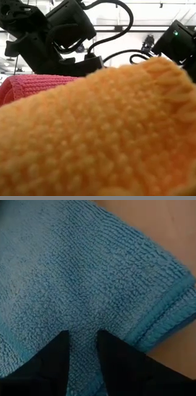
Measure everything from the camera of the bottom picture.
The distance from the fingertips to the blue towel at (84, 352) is 6 mm.
